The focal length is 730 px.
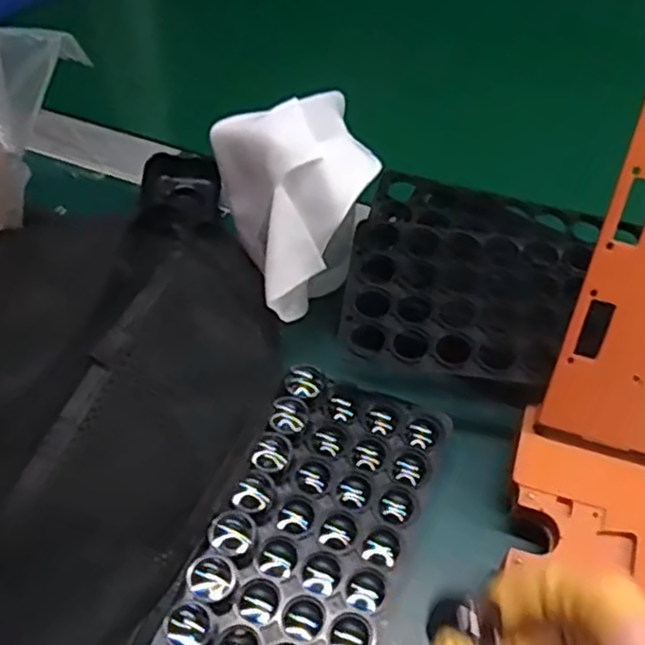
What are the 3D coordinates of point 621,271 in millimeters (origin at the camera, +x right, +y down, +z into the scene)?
(147, -25, 350)

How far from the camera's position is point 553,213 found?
453mm

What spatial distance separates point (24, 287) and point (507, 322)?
279mm

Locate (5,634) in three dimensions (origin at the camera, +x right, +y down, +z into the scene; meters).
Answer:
(-0.153, 0.151, 0.350)

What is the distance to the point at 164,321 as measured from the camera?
0.421m

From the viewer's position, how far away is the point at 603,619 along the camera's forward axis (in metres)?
0.197

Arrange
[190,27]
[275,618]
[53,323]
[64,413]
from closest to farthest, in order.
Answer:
[275,618]
[64,413]
[53,323]
[190,27]

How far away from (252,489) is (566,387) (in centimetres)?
17.1

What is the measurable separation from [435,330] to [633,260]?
0.355 ft

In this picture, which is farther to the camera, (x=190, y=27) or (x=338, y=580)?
(x=190, y=27)

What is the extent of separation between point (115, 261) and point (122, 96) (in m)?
0.486

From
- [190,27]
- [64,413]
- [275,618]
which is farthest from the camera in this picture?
[190,27]

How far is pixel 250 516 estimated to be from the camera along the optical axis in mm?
364

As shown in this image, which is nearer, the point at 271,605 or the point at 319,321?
the point at 271,605

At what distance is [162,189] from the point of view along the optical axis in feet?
1.689

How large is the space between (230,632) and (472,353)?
0.189 m

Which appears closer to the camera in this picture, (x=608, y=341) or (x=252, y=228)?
(x=608, y=341)

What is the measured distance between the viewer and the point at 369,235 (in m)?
0.438

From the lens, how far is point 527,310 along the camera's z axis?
404mm

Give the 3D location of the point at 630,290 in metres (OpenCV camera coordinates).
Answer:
(0.152, -0.016, 0.351)

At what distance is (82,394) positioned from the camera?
39.1 cm

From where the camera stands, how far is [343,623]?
341 millimetres

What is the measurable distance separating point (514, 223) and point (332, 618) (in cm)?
26.0
